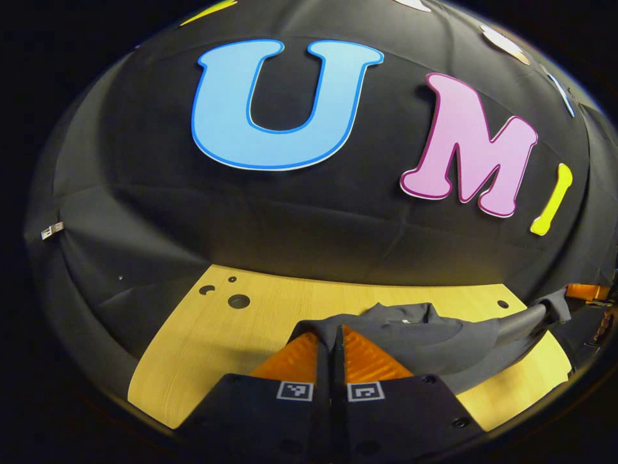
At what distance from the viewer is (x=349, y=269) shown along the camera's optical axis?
20.09 inches

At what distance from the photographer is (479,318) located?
394 millimetres

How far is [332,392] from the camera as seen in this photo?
6.5cm

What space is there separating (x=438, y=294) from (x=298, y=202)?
515mm

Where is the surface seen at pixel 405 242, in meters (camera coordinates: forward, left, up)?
(0.430, -0.219, -0.027)

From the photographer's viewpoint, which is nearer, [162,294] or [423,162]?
[423,162]

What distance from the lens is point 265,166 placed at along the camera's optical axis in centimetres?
33.1

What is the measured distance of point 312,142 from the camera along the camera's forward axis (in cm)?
30.7

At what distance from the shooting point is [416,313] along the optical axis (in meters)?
0.44

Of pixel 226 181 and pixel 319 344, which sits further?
pixel 226 181

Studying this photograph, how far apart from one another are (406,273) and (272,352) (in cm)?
40.2

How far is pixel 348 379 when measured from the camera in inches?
2.86

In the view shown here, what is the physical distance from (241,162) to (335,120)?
0.574 ft

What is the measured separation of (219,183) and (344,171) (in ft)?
0.78

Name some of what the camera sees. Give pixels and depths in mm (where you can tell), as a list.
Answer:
- wooden table (230, 341): 345 mm
- dark grey garment (436, 345)

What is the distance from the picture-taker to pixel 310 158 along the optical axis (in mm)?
324

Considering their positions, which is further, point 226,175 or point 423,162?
point 226,175

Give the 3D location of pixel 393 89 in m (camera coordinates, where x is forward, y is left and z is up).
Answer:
(0.245, -0.131, 0.276)
